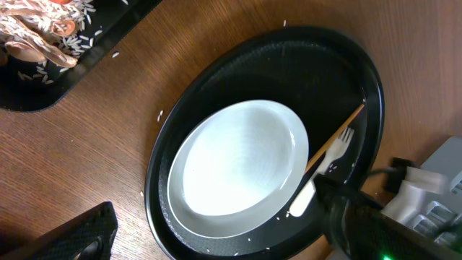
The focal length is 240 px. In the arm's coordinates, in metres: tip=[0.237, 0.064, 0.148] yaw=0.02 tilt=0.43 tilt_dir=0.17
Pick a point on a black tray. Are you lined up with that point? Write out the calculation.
Black tray: at (26, 97)
Going straight down, the gripper lands at: (167, 112)
Offset right in the image ≈ -0.099 m
Offset up in the image ≈ 0.025 m
Image right, in the arm's axes = (cos(yaw), sin(yaw)) = (cos(0.02), sin(0.02)) = (1.000, 0.020)
Image up, in the arm's axes = (-sin(yaw), cos(yaw)) = (-0.020, 1.000)
Move = offset right · image right + offset up · image up = -0.099 · (1.000, 0.020) + 0.025 · (-0.020, 1.000) = (-0.100, 0.023) m
Goal = tip + move = (0.237, 0.064) + (-0.100, 0.023) = (0.137, 0.087) m
Distance to move = √((-0.100)² + 0.023²) = 0.103 m
Lined up (within 0.02 m)? 0.103 ≥ 0.02, so no
